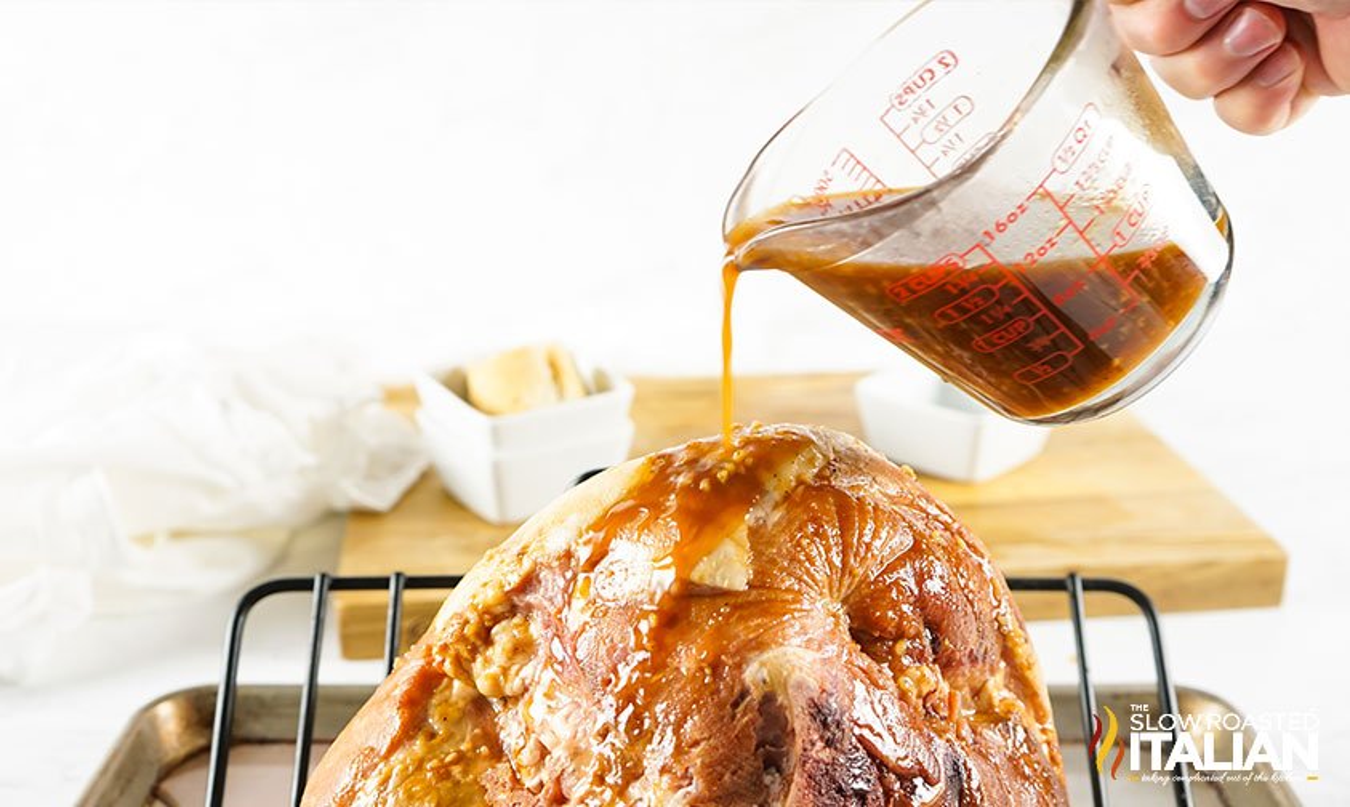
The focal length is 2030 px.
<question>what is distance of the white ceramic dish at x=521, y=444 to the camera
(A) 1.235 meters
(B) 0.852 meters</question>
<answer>B</answer>
